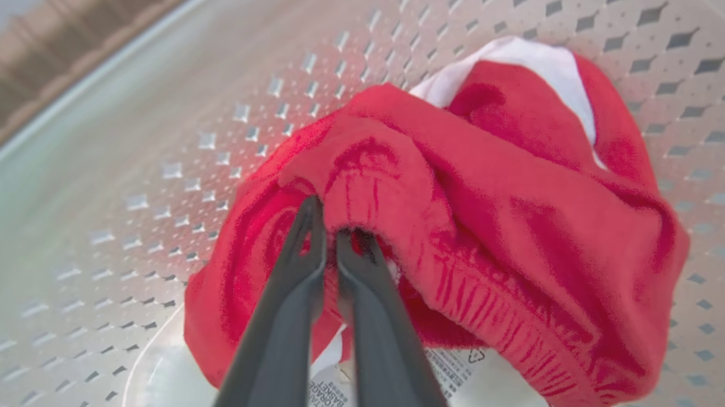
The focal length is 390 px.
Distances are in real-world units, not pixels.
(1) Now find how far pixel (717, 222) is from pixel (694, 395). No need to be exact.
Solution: 81 millimetres.
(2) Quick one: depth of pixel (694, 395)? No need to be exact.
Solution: 184 millimetres.
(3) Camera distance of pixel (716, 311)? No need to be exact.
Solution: 184 millimetres.
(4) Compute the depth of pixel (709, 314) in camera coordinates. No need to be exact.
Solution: 187 millimetres.
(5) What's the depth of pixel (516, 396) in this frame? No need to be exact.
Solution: 217 millimetres.
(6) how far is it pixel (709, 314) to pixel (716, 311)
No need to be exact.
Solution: 3 millimetres.
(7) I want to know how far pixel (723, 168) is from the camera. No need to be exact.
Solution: 152 millimetres.
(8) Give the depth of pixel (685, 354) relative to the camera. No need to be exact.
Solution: 192 millimetres.
